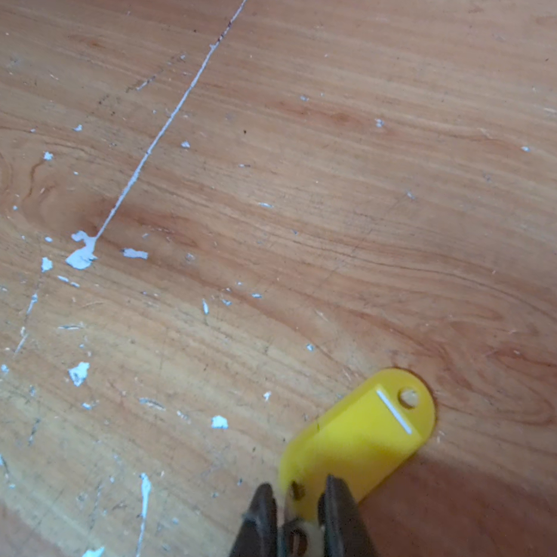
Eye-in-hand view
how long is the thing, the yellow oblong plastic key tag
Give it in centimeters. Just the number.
5.0
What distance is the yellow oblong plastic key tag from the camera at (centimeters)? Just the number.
11.4
